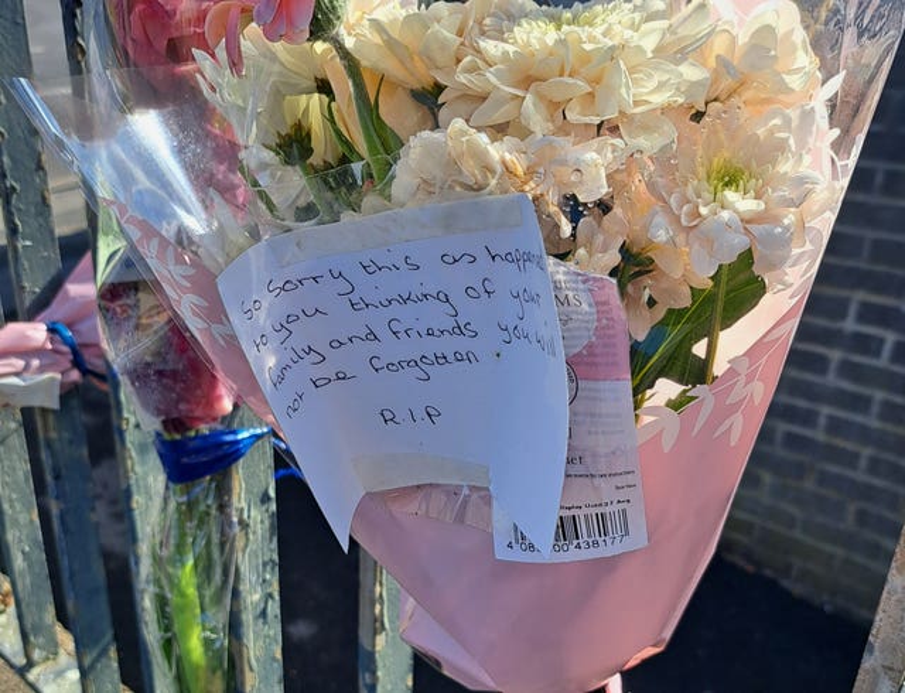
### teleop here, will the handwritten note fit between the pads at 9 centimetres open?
no

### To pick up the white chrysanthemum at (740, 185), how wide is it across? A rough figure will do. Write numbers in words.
eight centimetres

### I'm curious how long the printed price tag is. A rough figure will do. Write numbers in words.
twelve centimetres

